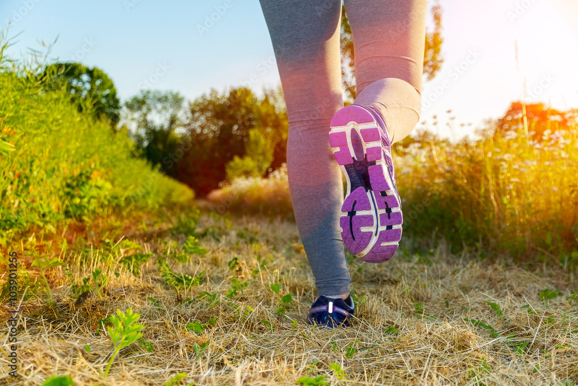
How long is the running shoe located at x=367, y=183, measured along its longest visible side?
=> 24.6 centimetres
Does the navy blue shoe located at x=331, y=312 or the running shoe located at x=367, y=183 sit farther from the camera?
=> the navy blue shoe
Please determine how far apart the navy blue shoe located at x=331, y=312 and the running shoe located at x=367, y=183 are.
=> 29.3 centimetres
